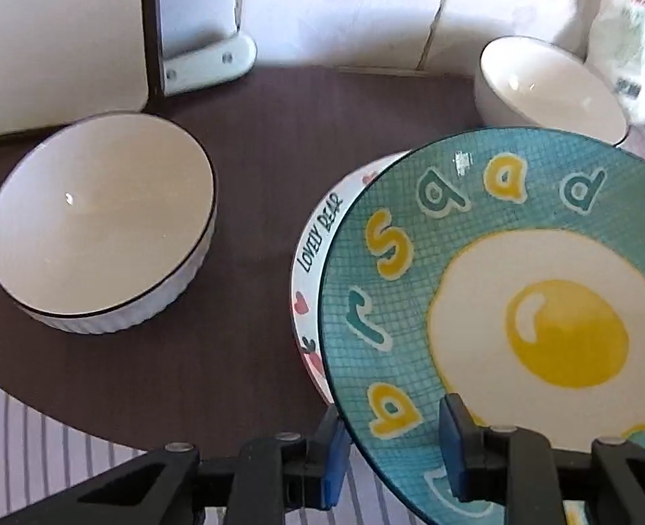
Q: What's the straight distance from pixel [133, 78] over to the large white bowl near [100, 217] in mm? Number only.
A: 108
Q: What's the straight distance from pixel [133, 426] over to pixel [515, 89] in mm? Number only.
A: 330
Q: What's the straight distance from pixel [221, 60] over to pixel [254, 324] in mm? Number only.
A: 189
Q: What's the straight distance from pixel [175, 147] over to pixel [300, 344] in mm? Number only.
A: 117
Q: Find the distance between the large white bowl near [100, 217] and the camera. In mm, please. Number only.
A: 242
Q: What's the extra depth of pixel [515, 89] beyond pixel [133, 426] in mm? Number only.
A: 118
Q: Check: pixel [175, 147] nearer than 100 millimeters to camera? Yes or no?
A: No
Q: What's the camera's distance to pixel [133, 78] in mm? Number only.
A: 293
